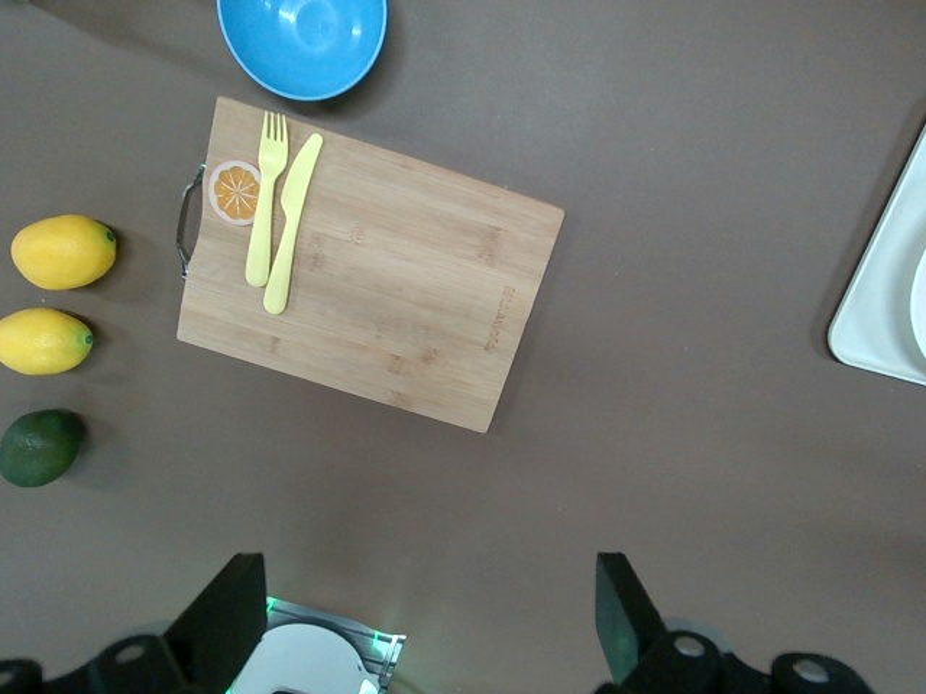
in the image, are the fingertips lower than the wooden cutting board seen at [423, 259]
Yes.
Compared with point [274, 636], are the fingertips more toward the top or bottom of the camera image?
Top.
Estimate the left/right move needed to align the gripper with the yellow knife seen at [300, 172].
6 in left.
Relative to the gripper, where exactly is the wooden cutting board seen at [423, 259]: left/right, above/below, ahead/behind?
1 in left, 5 in up, 15 in forward.
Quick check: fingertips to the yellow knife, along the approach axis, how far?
Approx. 14 in.
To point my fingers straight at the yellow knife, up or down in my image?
Up.
